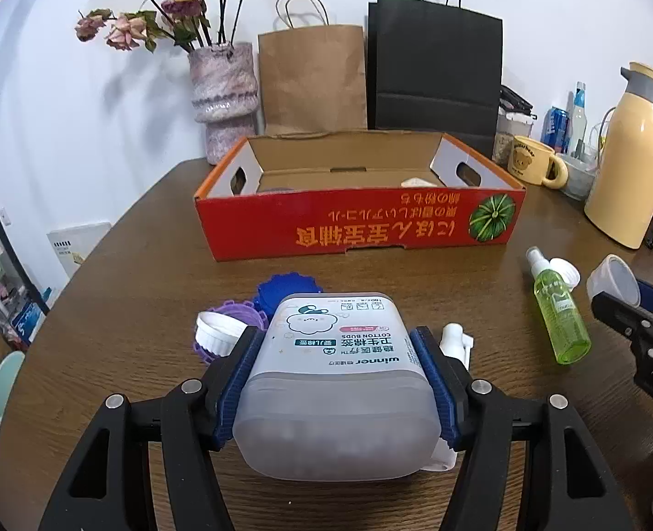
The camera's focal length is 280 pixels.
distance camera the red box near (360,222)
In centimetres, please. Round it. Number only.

25

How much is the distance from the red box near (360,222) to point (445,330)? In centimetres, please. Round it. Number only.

12

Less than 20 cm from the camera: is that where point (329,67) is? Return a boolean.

false

